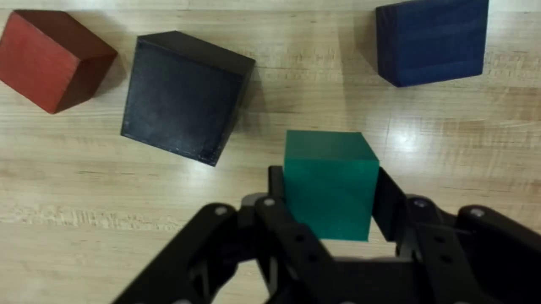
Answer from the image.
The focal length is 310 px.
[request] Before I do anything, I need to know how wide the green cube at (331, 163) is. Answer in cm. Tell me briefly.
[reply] Close to 4.3 centimetres.
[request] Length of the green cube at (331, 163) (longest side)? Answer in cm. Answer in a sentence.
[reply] It's about 6.2 centimetres long.
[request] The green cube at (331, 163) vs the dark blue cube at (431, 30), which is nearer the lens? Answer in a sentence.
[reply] Pretty sure it's the green cube.
